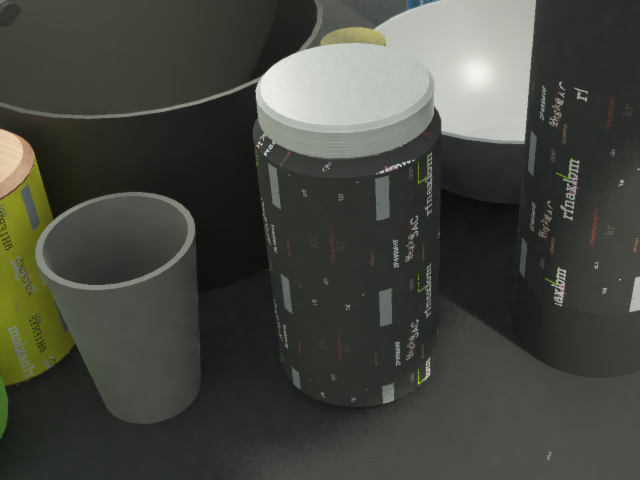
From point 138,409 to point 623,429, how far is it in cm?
21.9

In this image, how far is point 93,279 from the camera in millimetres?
447

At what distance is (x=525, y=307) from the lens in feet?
1.497

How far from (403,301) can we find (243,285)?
138mm

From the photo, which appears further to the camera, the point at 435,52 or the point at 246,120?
the point at 435,52

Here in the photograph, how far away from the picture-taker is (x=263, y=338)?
48.8 cm

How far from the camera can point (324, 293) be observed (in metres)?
0.400

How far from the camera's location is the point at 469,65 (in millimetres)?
639

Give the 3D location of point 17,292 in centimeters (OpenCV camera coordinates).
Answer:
(-13.9, 2.4, 44.1)

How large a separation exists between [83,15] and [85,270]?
23.0 cm

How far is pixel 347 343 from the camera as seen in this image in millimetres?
415

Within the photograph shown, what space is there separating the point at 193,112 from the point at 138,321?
0.109 m

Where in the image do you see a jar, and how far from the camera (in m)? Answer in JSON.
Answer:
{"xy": [352, 219], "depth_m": 0.373}

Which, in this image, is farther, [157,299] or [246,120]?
[246,120]

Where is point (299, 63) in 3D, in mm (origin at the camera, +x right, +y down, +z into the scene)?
(-8, -73, 394)

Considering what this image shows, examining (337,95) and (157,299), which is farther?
(157,299)

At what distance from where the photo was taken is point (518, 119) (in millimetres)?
628

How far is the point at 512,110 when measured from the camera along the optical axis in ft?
2.079
